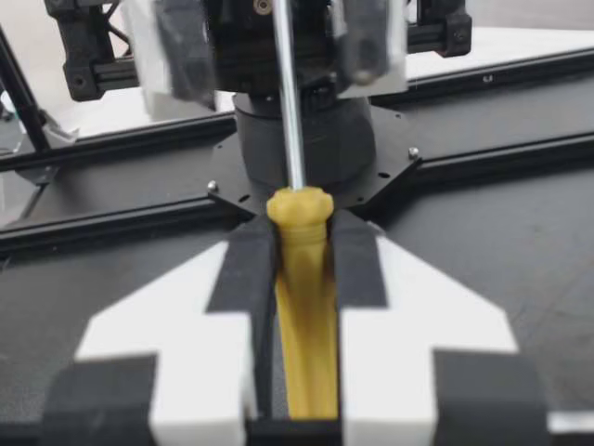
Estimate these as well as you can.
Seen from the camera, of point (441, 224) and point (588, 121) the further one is point (588, 121).
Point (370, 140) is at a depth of fifty-six centimetres.
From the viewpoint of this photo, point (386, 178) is fifty-four centimetres away.
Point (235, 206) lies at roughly fifty-four centimetres from the camera.
